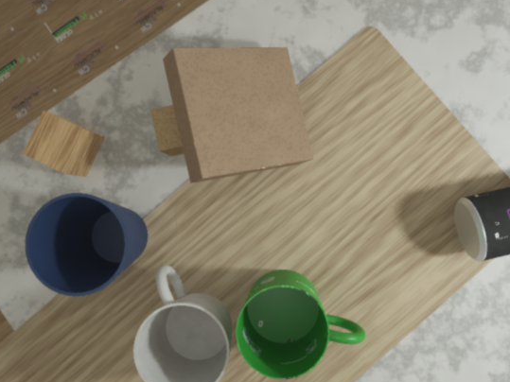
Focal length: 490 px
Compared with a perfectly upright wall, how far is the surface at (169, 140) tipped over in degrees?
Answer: 90
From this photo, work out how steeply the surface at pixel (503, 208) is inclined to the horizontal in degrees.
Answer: 30
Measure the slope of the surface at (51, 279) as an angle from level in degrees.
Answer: 82
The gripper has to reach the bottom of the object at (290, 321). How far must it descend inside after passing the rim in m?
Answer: 0.10
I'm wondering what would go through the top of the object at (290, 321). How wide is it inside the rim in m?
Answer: 0.08
